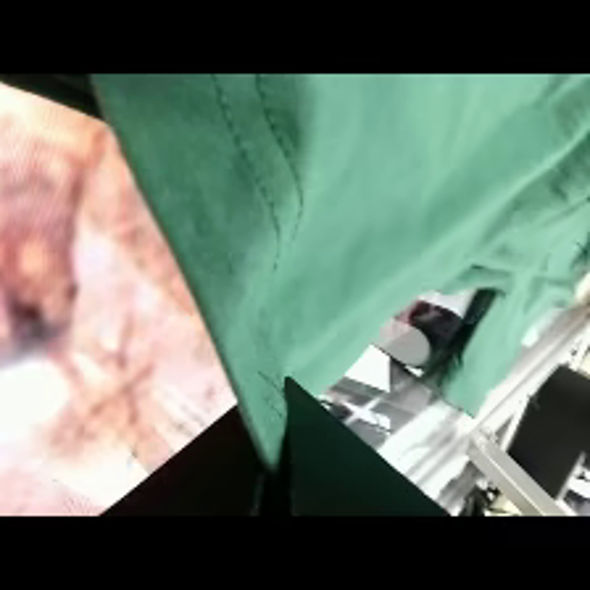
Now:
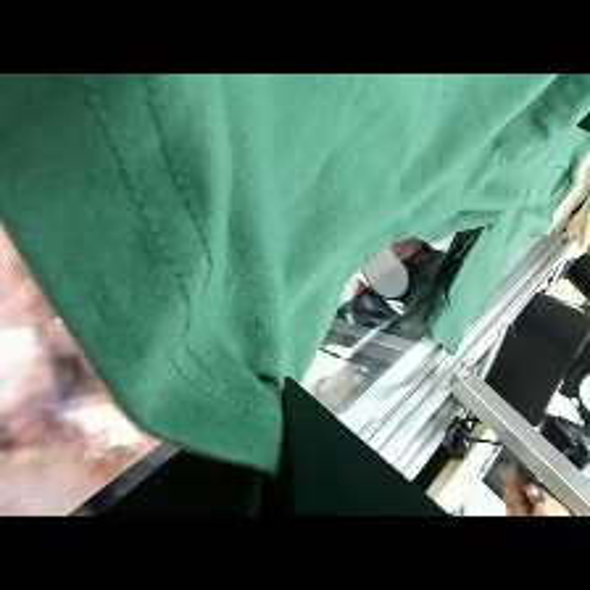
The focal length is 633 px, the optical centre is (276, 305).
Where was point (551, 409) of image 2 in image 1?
[577, 486]
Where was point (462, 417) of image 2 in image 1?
[482, 487]
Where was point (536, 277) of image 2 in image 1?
[559, 349]
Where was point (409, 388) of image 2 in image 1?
[426, 450]
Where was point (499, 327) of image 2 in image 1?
[520, 397]
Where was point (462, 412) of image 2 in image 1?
[482, 481]
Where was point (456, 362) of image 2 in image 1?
[475, 429]
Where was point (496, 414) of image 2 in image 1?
[513, 483]
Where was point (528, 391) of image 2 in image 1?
[549, 462]
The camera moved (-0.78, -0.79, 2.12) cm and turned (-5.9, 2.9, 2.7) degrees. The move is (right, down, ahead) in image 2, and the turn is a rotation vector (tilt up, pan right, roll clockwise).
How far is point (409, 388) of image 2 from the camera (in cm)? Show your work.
Same point in image 1: (426, 450)
Lens distortion: small
With the camera's turn undone = (426, 450) rotated by (5.9, -2.9, -2.7) degrees = (395, 375)
Parallax in x = 395 − 409 = -14 px
Pixels from centre = 395 − 276 = 119 px
Depth = (focal length × move right − pixels from centre × move ahead) ÷ parallax = (633 × (-0.78) − 119 × 2.12) ÷ (-14) = (-493.74 − 252.28) ÷ (-14) = -746.02 ÷ (-14) = 53.3 cm
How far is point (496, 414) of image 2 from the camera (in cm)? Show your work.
Same point in image 1: (513, 483)
Lens distortion: small
With the camera's turn undone = (513, 483) rotated by (5.9, -2.9, -2.7) degrees = (479, 402)
Parallax in x = 479 − 496 = -17 px
Pixels from centre = 479 − 276 = 203 px
Depth = (focal length × move right − pixels from centre × move ahead) ÷ parallax = (633 × (-0.78) − 203 × 2.12) ÷ (-17) = (-493.74 − 430.36) ÷ (-17) = -924.1 ÷ (-17) = 54.4 cm
